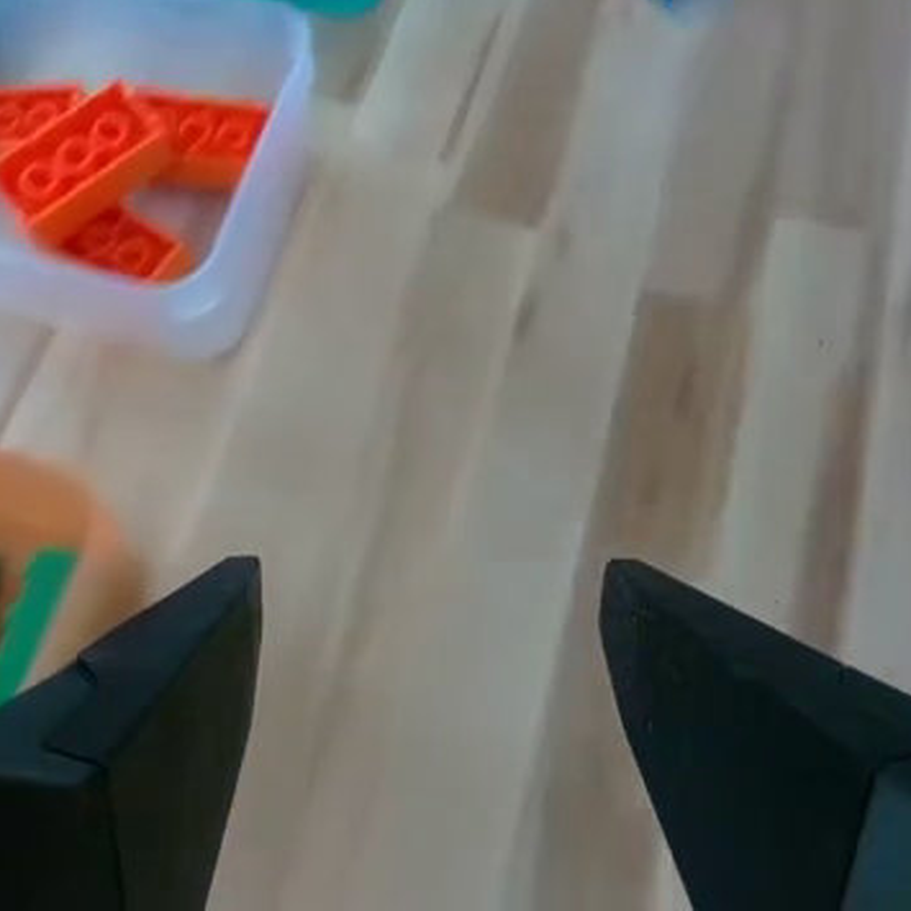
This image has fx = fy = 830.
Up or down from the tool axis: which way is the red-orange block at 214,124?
up

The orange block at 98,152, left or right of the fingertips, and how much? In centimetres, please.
11.5 to the left

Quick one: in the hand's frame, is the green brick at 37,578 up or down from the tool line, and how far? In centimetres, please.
7.1 down

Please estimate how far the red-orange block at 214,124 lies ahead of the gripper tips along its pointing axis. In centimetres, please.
26.3

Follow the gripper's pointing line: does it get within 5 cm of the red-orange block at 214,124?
no

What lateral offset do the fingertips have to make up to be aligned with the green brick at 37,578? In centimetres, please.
11.7 to the left

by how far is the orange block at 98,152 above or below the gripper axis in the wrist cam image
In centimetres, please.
5.7 up

